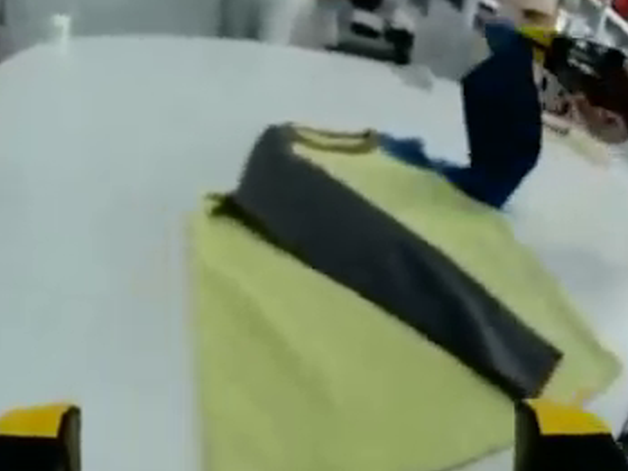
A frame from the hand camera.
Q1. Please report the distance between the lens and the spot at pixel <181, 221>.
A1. 31.2 centimeters.

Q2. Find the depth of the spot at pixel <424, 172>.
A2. 49.7 centimeters.

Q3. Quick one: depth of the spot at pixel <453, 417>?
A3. 21.6 centimeters.

